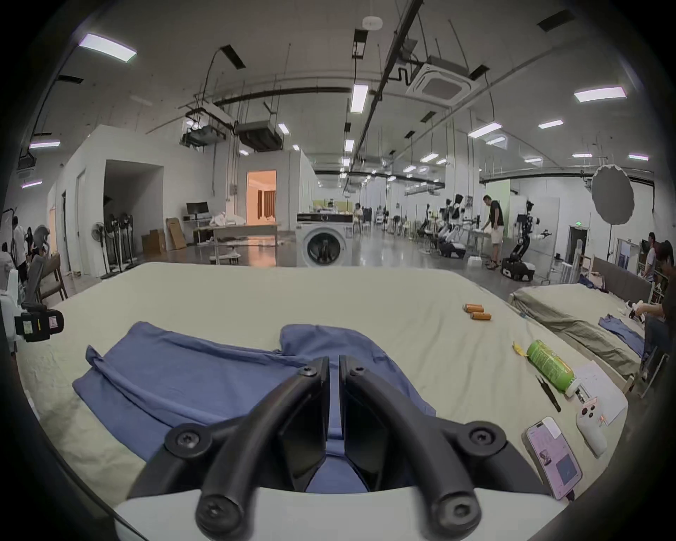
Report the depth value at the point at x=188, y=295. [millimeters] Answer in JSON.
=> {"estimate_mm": 599}
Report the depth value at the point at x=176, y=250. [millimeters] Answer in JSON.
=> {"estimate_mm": 4167}
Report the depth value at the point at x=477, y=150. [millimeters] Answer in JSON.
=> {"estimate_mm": 5127}
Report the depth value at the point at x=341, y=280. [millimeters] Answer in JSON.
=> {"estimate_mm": 824}
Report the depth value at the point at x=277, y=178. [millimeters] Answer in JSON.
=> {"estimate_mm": 6205}
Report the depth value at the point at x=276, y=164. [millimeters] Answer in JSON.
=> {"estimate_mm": 6062}
